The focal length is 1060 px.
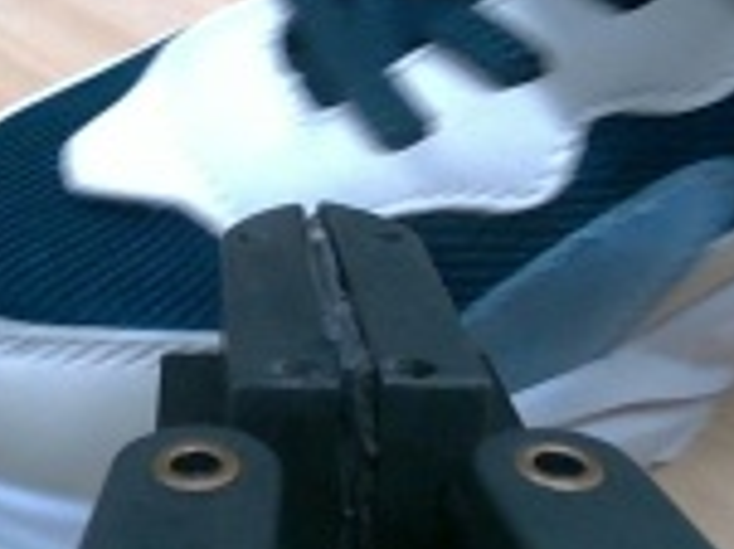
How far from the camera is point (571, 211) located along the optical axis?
0.385 ft

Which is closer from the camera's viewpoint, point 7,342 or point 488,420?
point 488,420

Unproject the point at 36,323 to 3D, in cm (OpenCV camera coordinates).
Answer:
(-3.7, 0.5, 11.6)

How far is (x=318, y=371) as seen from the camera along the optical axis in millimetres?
77

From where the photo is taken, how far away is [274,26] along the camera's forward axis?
137 mm

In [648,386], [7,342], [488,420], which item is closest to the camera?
[488,420]

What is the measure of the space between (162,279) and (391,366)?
0.04 m

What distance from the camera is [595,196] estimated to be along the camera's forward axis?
11.7 cm

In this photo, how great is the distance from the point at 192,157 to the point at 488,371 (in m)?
0.06

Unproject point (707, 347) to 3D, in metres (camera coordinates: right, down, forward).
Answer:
(0.043, 0.009, 0.142)

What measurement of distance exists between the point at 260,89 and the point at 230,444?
6.7 cm

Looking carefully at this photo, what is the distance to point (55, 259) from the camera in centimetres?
12.4

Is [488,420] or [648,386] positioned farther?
[648,386]

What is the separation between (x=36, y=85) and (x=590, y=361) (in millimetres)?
150

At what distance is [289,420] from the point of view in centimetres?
7.6

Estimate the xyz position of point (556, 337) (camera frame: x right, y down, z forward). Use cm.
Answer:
(2.1, 0.7, 12.5)

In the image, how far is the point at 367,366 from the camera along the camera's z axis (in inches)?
3.13

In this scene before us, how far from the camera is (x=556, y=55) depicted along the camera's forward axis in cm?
11.7

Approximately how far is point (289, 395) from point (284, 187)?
0.135ft

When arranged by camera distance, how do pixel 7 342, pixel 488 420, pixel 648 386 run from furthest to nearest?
pixel 648 386 → pixel 7 342 → pixel 488 420

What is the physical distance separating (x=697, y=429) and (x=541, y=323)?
1.97 inches

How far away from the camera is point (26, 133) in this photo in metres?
0.14
